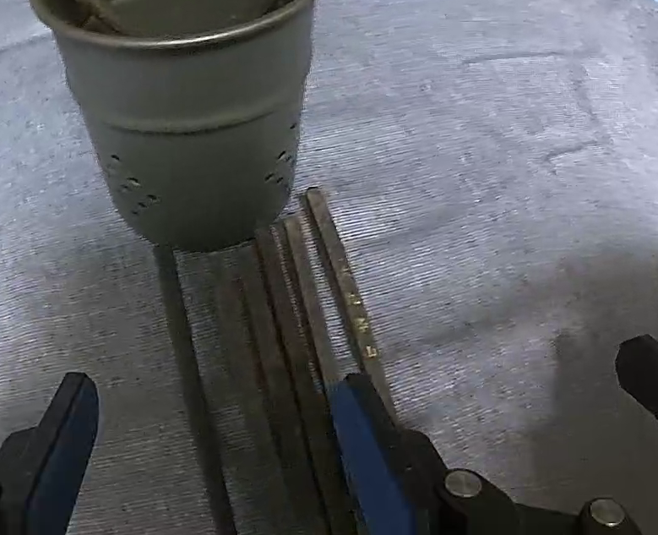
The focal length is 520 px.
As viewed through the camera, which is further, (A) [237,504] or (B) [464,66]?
(B) [464,66]

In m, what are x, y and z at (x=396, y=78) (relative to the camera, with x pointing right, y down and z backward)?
(0.036, -0.092, -0.243)

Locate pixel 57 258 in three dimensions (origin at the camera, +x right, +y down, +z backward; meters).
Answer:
(-0.101, -0.003, -0.176)

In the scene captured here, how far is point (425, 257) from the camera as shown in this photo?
0.194 m

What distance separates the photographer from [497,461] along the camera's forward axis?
6.26 inches

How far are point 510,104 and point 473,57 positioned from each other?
38 millimetres

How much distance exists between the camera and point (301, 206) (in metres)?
0.195

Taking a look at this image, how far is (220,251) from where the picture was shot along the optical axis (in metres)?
0.181

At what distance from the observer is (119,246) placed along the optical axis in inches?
7.10

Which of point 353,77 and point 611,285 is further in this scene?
point 353,77

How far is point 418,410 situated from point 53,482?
118 mm

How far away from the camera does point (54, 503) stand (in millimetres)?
74

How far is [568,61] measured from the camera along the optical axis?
27.6 cm

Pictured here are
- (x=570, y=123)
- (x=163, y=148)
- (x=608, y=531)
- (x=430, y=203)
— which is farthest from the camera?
(x=570, y=123)

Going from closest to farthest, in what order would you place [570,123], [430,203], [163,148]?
[163,148], [430,203], [570,123]

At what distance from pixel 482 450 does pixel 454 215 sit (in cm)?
9.2

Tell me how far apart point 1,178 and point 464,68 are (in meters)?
0.235

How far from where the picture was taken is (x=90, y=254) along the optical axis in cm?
17.8

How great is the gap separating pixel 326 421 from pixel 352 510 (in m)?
0.030

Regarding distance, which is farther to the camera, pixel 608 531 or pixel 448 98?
pixel 448 98

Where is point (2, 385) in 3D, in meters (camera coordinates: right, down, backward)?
(-0.111, 0.043, -0.151)

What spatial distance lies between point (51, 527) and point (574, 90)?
304 millimetres

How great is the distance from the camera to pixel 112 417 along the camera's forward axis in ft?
0.500
